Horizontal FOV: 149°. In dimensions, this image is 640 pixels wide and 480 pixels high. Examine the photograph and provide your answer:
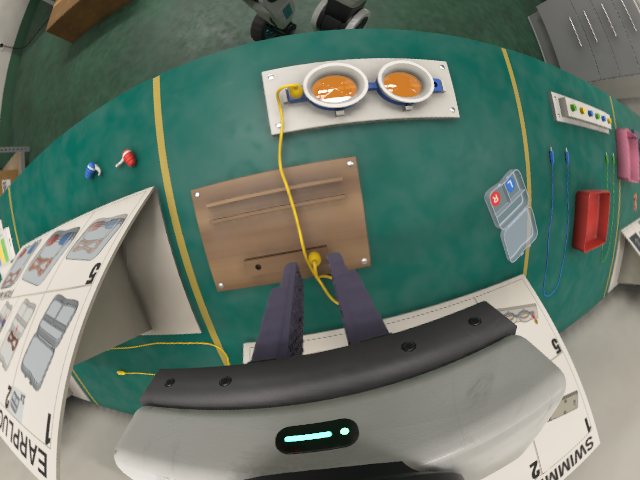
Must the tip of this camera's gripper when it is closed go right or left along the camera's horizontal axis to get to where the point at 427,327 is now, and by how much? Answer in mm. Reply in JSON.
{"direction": "right", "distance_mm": 39}

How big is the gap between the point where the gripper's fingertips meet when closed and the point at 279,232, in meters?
0.069

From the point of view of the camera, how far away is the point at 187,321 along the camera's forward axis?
0.276 metres

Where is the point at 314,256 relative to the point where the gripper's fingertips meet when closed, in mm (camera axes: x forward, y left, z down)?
(34, 1, -10)

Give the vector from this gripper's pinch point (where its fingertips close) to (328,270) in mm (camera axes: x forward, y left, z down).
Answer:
(60, -13, 7)

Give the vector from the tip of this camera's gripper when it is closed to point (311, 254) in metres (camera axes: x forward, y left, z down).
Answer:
(0.038, 0.004, -0.012)

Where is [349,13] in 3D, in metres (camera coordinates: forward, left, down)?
(0.380, -0.066, -0.504)

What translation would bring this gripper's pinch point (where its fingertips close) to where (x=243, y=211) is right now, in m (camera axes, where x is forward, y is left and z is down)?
(0.040, 0.075, -0.056)

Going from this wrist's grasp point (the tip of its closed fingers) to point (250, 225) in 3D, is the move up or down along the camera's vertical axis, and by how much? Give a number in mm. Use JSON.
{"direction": "up", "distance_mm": 41}

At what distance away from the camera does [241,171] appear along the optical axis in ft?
0.787

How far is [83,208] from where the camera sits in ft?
0.763

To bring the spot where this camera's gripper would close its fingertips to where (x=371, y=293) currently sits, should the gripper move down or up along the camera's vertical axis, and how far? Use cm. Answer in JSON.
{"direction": "down", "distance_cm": 3.7}

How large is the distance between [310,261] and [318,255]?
0.010 m

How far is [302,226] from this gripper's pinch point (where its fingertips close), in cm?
6.3

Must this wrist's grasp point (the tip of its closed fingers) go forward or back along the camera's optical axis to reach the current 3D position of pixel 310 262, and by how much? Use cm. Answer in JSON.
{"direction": "forward", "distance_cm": 3.4}

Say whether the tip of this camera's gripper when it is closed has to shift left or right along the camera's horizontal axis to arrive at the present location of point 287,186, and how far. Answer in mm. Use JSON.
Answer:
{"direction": "left", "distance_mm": 27}

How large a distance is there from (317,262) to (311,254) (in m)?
0.011

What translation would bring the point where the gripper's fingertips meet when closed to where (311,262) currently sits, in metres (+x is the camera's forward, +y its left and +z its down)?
(0.033, 0.004, -0.004)

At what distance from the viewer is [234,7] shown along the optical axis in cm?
73.9
